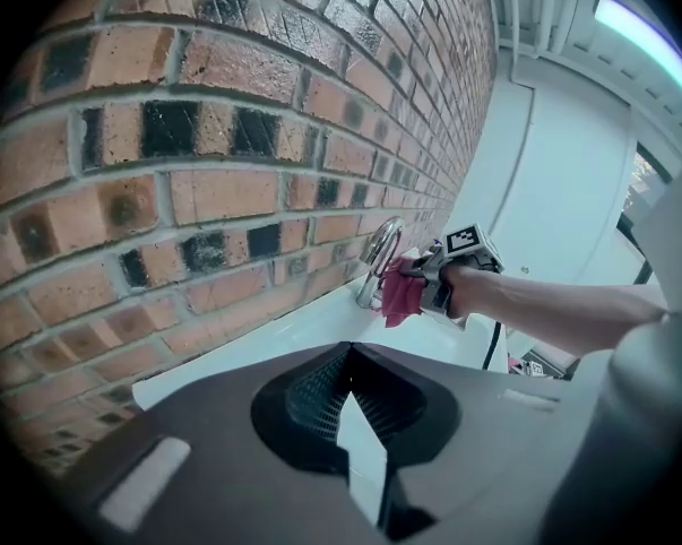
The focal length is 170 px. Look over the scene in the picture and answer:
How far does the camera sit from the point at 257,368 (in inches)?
3.03

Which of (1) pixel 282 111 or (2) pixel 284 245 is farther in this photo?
(2) pixel 284 245

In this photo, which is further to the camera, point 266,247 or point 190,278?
point 266,247

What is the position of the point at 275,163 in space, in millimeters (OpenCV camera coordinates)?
(-71, -116, 157)

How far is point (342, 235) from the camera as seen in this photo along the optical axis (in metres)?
0.319

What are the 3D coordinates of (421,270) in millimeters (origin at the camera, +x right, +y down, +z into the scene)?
(147, -2, 294)

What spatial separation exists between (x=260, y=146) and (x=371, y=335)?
40.9 cm

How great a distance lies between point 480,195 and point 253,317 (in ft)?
5.604

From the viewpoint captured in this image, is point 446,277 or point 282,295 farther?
point 282,295

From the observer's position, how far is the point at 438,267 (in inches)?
9.32

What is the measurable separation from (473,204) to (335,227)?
151.4 centimetres

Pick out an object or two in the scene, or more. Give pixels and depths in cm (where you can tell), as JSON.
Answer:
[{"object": "faucet", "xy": [380, 256]}, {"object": "cloth", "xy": [399, 296], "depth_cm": 33.8}]

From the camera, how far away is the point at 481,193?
42.84 inches

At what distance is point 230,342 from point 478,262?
40.3 centimetres

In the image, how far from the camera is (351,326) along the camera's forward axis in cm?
39.0

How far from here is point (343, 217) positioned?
29.2 cm

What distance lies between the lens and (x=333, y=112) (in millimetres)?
160

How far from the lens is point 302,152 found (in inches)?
6.66
